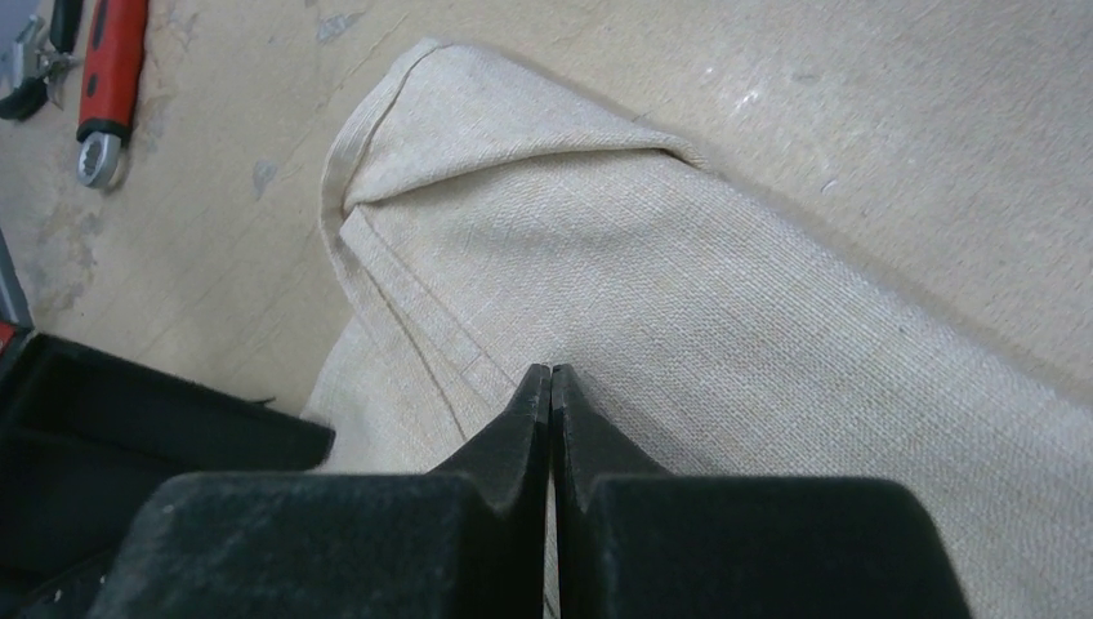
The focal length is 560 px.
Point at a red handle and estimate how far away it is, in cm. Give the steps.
Location: (111, 63)
Edges: (84, 68), (138, 73)
Span in the image = √((138 - 84)² + (73 - 68)²) = 54 px
Actual span ≈ 3.0 cm
Depth = focal length · actual span / span in the image = 560 · 3.0 / 54 = 31.1 cm
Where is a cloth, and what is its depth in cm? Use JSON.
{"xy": [540, 235], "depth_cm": 15.5}
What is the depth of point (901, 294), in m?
0.121
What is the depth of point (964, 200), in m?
0.118
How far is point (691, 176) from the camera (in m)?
0.139
